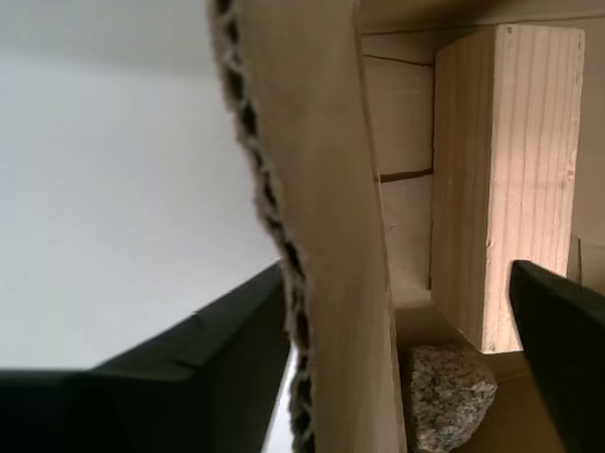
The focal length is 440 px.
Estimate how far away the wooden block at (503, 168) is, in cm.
16.5
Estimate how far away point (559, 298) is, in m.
0.082
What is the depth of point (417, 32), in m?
0.211
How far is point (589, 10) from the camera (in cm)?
22.0
